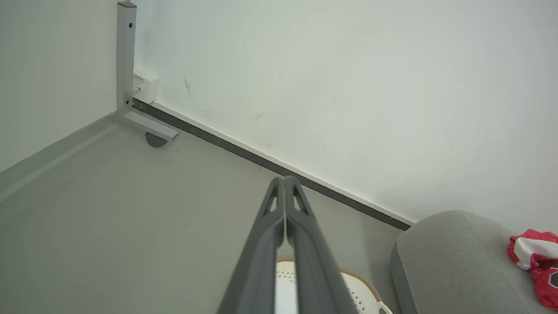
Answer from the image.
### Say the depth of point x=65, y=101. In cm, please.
about 44.9 cm

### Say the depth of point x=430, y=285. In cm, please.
about 53.1 cm

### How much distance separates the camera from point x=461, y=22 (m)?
about 0.521 m

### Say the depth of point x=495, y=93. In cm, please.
about 60.0 cm

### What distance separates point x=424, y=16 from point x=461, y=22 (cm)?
about 9.7 cm

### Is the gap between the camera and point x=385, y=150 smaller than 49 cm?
no

